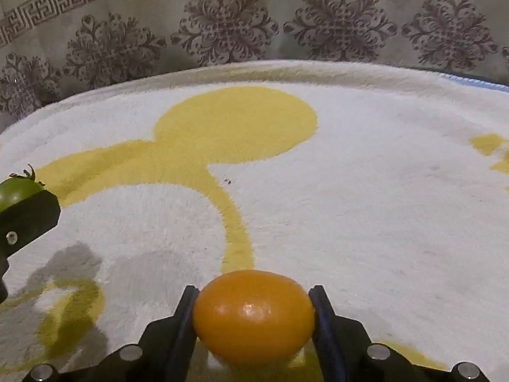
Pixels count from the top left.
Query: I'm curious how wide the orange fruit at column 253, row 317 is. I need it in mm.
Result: 41
